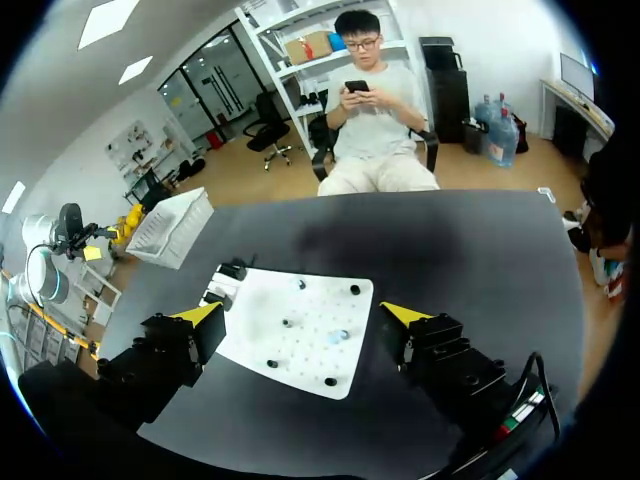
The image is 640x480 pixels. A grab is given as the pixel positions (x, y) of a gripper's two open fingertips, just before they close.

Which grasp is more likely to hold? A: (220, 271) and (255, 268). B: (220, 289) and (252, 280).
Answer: A

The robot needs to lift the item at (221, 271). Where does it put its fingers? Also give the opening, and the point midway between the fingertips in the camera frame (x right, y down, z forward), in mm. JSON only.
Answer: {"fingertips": [[230, 284], [240, 264]], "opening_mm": 44, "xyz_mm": [-131, 74, 362]}

